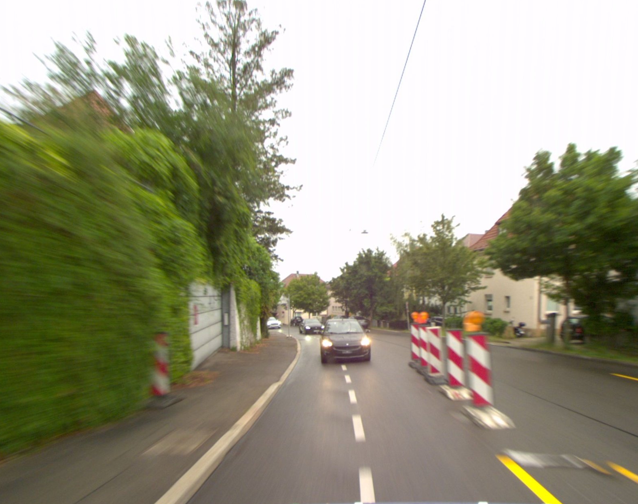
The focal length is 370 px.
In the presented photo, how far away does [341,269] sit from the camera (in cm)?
4884

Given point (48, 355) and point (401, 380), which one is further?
point (401, 380)

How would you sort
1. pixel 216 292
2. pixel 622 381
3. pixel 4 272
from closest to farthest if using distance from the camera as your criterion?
1. pixel 4 272
2. pixel 622 381
3. pixel 216 292

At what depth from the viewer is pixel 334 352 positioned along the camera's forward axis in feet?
37.1

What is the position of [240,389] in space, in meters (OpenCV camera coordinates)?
(-1.67, 3.00, 7.82)

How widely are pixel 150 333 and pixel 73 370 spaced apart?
1532 millimetres

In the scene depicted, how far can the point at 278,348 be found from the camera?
18452mm

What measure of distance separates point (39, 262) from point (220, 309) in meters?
9.99

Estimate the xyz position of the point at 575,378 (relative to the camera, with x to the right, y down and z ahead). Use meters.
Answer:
(6.14, 2.97, 7.78)

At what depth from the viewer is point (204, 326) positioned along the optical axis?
439 inches

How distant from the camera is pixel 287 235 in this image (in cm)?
2891

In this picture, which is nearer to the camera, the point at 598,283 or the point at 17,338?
the point at 17,338

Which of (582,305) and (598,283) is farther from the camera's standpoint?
(582,305)

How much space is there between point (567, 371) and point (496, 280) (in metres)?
20.3

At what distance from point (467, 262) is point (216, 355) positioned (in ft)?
60.3

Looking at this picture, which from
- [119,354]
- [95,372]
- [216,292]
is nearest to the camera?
[95,372]

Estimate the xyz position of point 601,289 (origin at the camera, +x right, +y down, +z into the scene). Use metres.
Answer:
(10.91, 1.40, 13.04)

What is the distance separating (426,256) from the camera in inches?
1075

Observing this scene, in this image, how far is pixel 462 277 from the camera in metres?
23.4

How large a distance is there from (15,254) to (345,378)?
23.4 feet

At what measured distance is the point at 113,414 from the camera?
16.5 ft

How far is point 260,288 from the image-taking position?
66.6 feet

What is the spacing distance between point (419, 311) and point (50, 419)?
139 ft
